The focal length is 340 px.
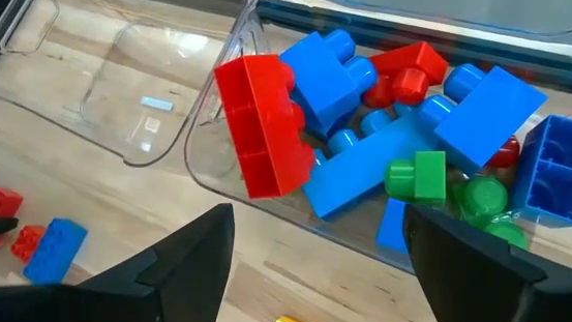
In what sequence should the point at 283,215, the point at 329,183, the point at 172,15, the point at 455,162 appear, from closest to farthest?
the point at 455,162 < the point at 329,183 < the point at 283,215 < the point at 172,15

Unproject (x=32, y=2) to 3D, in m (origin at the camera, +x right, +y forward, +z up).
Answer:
(-0.379, 0.502, 0.236)

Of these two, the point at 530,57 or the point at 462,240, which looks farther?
the point at 530,57

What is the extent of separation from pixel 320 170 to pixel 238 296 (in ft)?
0.452

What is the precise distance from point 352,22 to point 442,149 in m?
0.164

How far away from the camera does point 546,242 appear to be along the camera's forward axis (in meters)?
0.250

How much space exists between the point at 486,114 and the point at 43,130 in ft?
1.585

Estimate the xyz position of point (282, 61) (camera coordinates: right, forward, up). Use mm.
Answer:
(-2, 267, 79)

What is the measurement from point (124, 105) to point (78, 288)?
40.2 centimetres

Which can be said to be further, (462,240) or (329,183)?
(329,183)

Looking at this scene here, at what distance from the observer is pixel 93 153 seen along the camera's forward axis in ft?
1.288

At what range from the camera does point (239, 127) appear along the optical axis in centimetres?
23.4

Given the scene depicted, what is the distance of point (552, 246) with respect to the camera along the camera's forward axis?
0.249 m

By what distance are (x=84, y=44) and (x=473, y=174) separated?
0.481 metres

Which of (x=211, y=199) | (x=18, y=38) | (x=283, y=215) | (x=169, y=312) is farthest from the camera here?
(x=18, y=38)

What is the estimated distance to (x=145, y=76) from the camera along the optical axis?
40.1 cm

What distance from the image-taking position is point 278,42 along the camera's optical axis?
0.362m

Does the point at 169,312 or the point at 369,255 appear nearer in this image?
the point at 169,312

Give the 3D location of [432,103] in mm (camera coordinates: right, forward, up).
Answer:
(104, 236, 41)

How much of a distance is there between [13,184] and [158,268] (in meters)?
0.467

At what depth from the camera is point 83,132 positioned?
0.406 metres

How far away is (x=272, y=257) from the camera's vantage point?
1.000 feet

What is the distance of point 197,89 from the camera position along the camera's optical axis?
0.376 m
